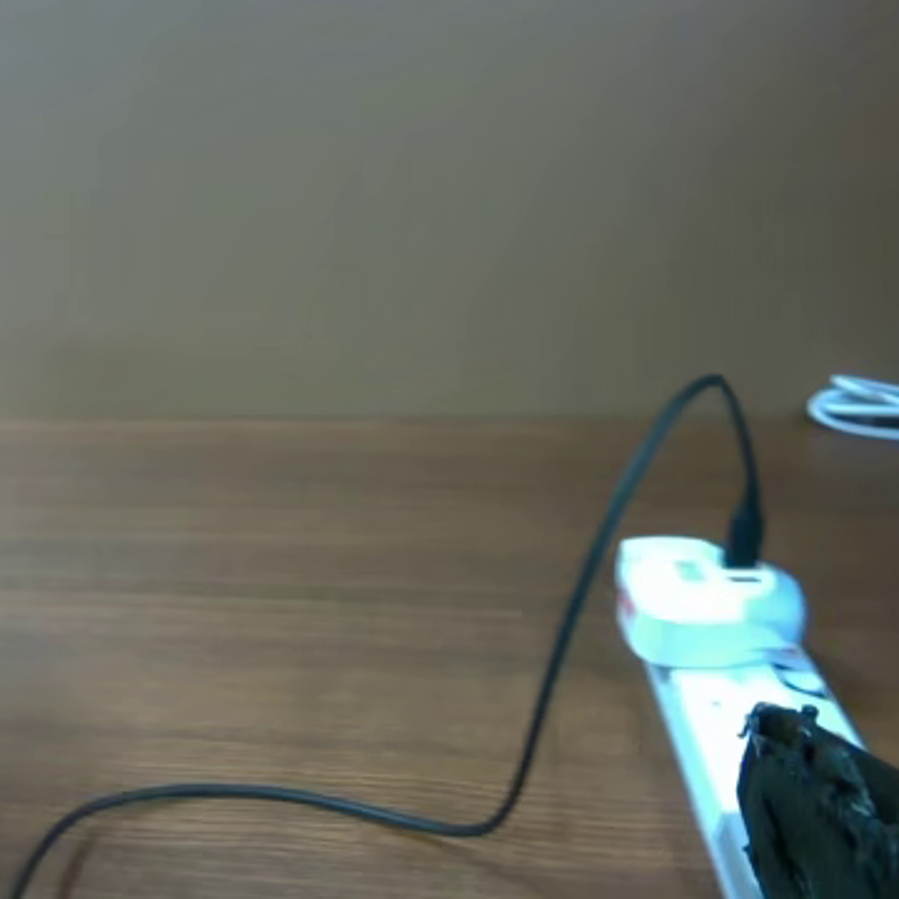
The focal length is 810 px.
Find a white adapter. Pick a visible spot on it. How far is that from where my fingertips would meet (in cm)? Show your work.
Where the fingertips would meet: pixel (352, 744), depth: about 9.5 cm
White adapter: pixel (707, 615), depth: about 32.7 cm
Ahead = object depth - fingertip depth = 32.7 - 9.5 = 23.2 cm
Right of the fingertips: about 14.3 cm
Down from the fingertips: about 3.3 cm
Total distance = sqrt(ahead^2 + right^2 + down^2) = sqrt(23.2^2 + 14.3^2 + 3.3^2) = 27.5 cm
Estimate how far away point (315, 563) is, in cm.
46.3
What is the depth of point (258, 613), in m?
0.421
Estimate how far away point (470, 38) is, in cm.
52.9
